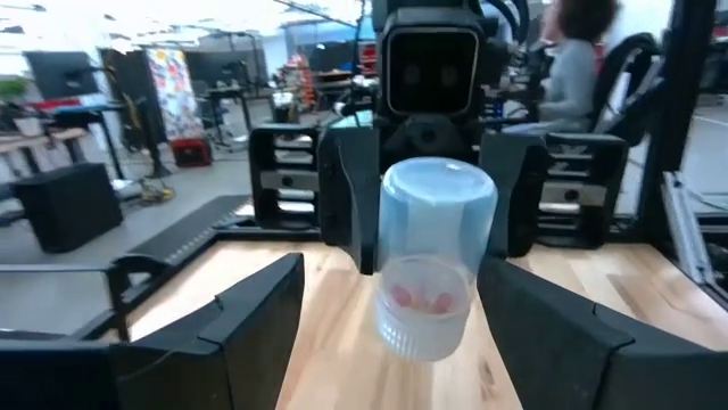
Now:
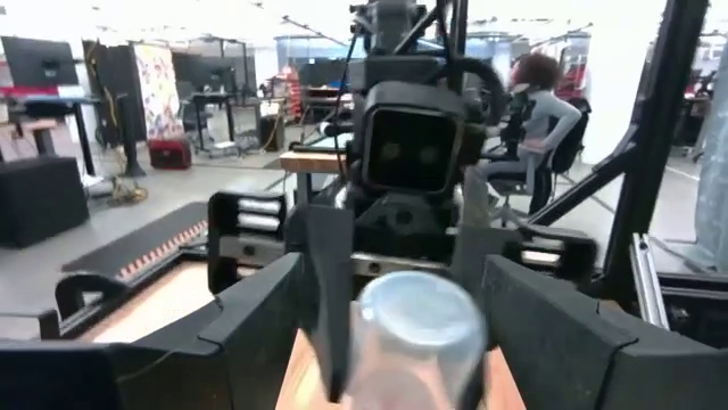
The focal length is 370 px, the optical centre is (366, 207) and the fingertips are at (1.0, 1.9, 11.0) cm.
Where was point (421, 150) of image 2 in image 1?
[441, 70]
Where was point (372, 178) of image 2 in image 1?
[395, 101]
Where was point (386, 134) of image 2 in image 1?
[405, 58]
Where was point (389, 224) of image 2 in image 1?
[414, 144]
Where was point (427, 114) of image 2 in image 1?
[444, 31]
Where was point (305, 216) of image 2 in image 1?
[333, 139]
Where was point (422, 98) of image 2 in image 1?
[439, 17]
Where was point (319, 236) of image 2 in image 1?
[347, 154]
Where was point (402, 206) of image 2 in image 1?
[426, 125]
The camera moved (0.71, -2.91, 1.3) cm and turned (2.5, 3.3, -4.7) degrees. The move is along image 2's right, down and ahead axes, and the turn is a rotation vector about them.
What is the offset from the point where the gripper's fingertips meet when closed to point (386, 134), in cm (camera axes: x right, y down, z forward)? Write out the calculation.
Match in image 1: (405, 58)
Lens distortion: small
Without the rotation = (405, 58) rotated by (-2.5, -3.3, 4.7) degrees = (394, 80)
Disparity in y = 80 - 134 = -54 px
Pixels from centre = 80 - 207 = -127 px
Depth = (focal length * move down - pixels from centre * move ahead) / disparity = (370 * (-2.91) - (-127) * 1.3) / (-54) = (-1076.7 - (-165.1)) / (-54) = -911.6 / (-54) = 16.9 cm
Right of the camera = (x - centre x) * depth / focal length = (386 - 366) * 16.9 / 370 = 0.9 cm
Down from the camera = (y - centre y) * depth / focal length = (134 - 207) * 16.9 / 370 = -3.3 cm
From the fingertips = (right, down, depth) - fingertips = (0.9, -3.3, 16.9) - (1.0, 1.9, 11.0) = (-0.1, -5.2, 5.9) cm
Between the fingers? no
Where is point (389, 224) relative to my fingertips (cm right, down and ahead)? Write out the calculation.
Match in image 1: (414, 144)
Lens distortion: small
Without the rotation = (414, 144) rotated by (-2.5, -3.3, 4.7) degrees = (397, 164)
Disparity in y = 164 - 224 = -60 px
Pixels from centre = 164 - 207 = -43 px
Depth = (focal length * move down - pixels from centre * move ahead) / disparity = (370 * (-2.91) - (-43) * 1.3) / (-60) = (-1076.7 - (-55.9)) / (-60) = -1020.8 / (-60) = 17.0 cm
Right of the camera = (x - centre x) * depth / focal length = (389 - 366) * 17.0 / 370 = 1.1 cm
Down from the camera = (y - centre y) * depth / focal length = (224 - 207) * 17.0 / 370 = 0.8 cm
From the fingertips = (right, down, depth) - fingertips = (1.1, 0.8, 17.0) - (1.0, 1.9, 11.0) = (0.1, -1.1, 6.0) cm
Between the fingers? no
